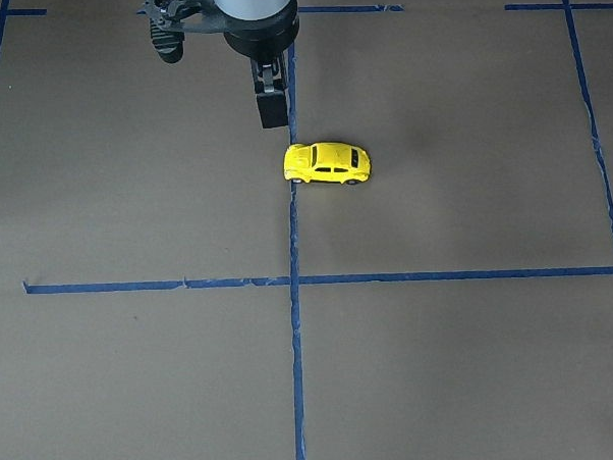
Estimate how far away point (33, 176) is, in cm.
87.8
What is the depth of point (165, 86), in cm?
93.3
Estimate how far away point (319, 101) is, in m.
0.93
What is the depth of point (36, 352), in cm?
78.6
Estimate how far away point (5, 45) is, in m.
0.95
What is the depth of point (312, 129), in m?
0.92
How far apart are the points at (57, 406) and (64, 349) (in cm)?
6.1
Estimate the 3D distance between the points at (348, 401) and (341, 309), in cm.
10.3
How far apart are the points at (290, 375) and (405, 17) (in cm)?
52.2
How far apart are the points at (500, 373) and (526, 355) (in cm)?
4.0
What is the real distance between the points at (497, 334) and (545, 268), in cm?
10.3
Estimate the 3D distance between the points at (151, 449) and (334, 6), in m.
0.63
